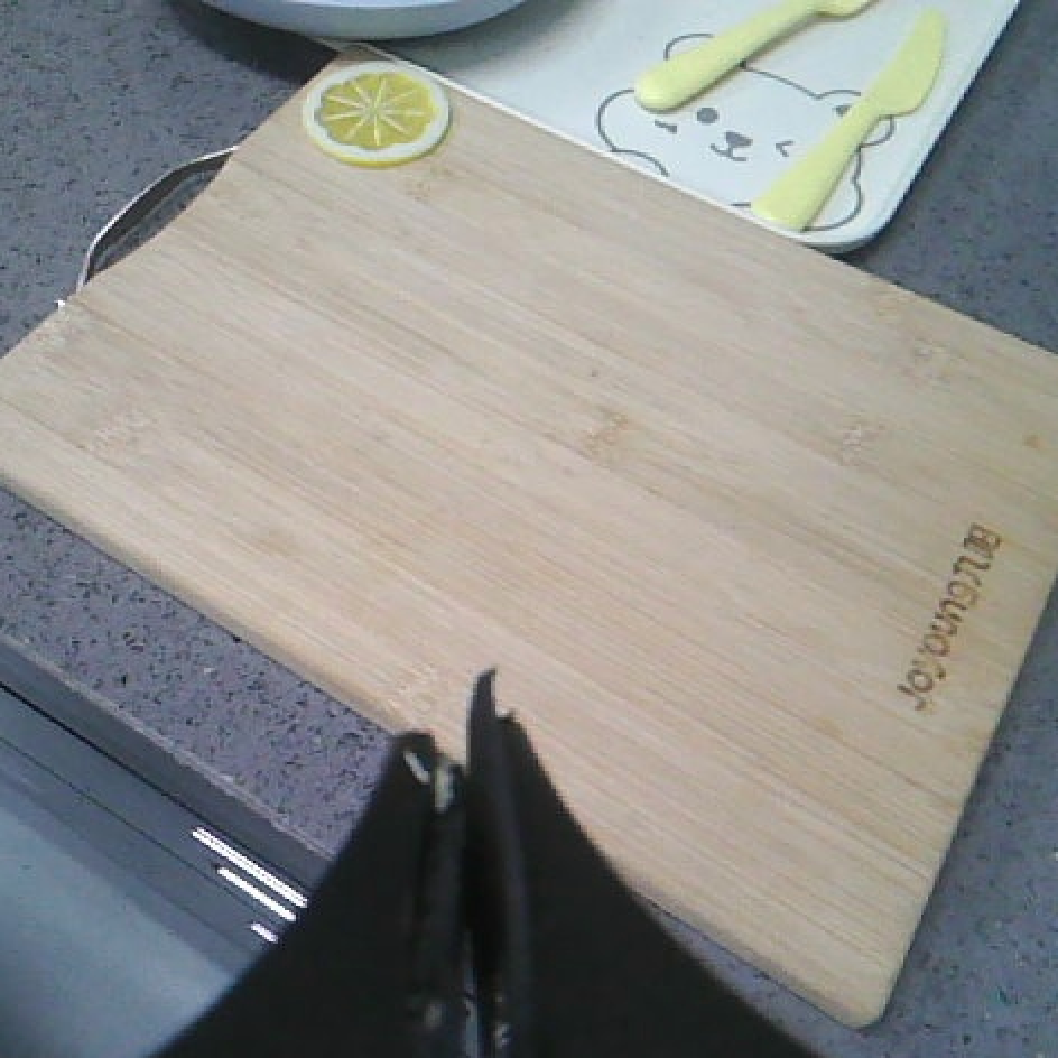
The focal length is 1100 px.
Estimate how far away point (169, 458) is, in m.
0.358
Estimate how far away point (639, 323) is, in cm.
39.3
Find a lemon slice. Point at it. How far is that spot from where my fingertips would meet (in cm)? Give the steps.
Where the fingertips would meet: pixel (469, 814), depth ~ 11.7 cm
Lemon slice: pixel (375, 113), depth ~ 44.1 cm
Forward = object depth - fingertip depth = 44.1 - 11.7 = 32.4 cm
Right of the fingertips ~ -2.9 cm
Down from the fingertips ~ -19.0 cm
Total distance = sqrt(forward**2 + right**2 + down**2) = sqrt(32.4**2 + (-2.9)**2 + (-19.0)**2) = 37.7 cm
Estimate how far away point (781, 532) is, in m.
0.349
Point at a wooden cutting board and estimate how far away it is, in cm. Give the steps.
Location: (471, 409)
Edge pixels: (196, 202), (999, 714)
Size in the image = sqrt((999 - 196)**2 + (714 - 202)**2) = 952 px
True size ~ 32.1 cm
Depth = focal length * true size / size in the image = 1100 * 32.1 / 952 = 37.1 cm
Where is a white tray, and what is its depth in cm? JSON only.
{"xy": [561, 61], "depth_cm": 48.8}
